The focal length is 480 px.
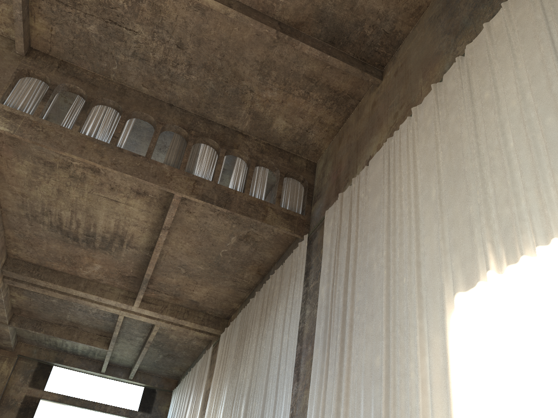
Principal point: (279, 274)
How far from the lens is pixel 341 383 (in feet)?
26.9

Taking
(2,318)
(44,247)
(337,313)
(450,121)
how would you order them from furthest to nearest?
(2,318)
(44,247)
(337,313)
(450,121)

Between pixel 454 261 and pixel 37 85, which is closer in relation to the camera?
pixel 454 261

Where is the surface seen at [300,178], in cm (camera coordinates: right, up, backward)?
(62, 274, -1374)

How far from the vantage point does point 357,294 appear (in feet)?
28.2

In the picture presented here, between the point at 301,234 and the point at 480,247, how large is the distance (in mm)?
7067

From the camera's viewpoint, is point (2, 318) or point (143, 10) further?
point (2, 318)

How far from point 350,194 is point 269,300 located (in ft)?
15.0

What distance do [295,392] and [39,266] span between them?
11.4 m

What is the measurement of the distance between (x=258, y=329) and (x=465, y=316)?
8.64 metres

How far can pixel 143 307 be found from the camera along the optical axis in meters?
17.7

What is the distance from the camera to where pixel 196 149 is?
13.0 metres

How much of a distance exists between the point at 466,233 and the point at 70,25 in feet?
34.2

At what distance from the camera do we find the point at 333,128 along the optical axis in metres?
13.0

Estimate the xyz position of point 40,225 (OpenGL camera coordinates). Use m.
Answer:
(-7.32, 1.50, -14.71)

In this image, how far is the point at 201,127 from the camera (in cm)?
1296

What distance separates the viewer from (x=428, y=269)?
263 inches

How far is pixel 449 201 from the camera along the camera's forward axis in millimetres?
6716

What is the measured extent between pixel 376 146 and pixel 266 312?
18.6 feet

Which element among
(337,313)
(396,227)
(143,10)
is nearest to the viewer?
(396,227)

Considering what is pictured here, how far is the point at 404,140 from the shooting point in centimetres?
872

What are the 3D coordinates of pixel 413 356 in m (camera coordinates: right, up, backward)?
(1.82, -1.12, -6.45)

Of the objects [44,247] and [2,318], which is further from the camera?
[2,318]
